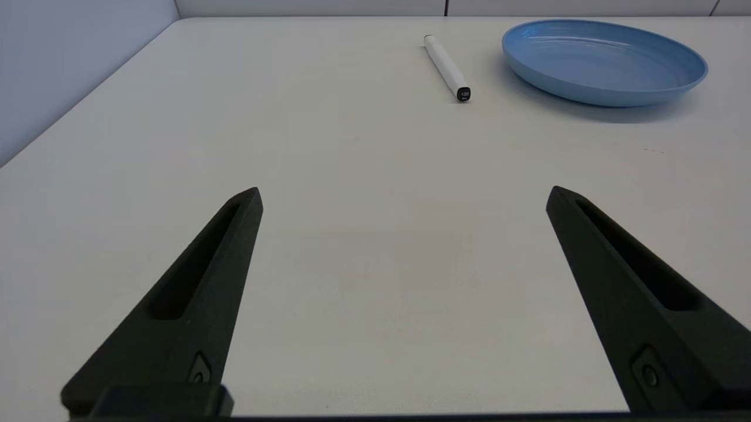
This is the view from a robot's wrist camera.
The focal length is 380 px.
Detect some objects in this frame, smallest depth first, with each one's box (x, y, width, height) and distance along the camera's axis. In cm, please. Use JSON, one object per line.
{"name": "white marker", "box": [424, 35, 47, 66], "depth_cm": 38.5}
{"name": "blue plate", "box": [502, 20, 206, 87], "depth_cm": 43.4}

